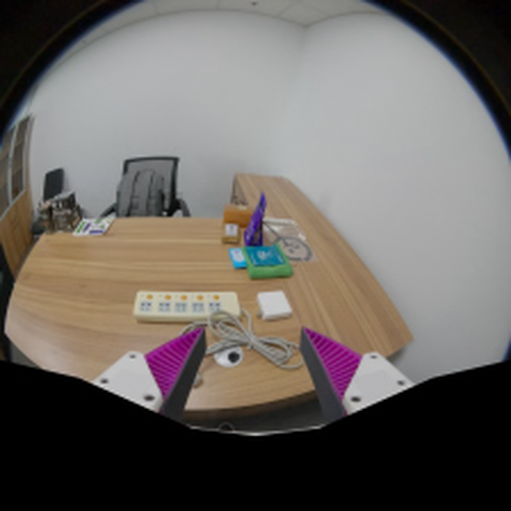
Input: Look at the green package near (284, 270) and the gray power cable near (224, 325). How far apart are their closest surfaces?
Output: Around 162 mm
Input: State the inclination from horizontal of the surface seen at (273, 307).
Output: Around 1 degree
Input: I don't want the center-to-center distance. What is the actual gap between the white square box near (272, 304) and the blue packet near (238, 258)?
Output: Around 125 mm
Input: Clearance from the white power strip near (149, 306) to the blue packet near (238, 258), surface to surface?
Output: Around 139 mm
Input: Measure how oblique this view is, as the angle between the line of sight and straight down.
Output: Around 52 degrees
